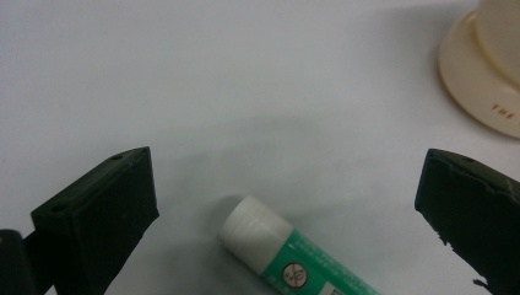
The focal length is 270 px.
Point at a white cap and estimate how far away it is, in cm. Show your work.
Location: (255, 231)
Endpoints: (229, 215), (277, 251)
Apparent span = √((277 - 229)² + (251 - 215)²) = 60 px
True span ≈ 2.7 cm
Distance = focal length × true span / apparent span = 270 × 2.7 / 60 = 12.2 cm
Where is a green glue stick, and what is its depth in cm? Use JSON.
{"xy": [282, 256], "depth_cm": 11.4}
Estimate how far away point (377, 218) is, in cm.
14.5
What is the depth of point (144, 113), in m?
0.16
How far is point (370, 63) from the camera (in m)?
0.19
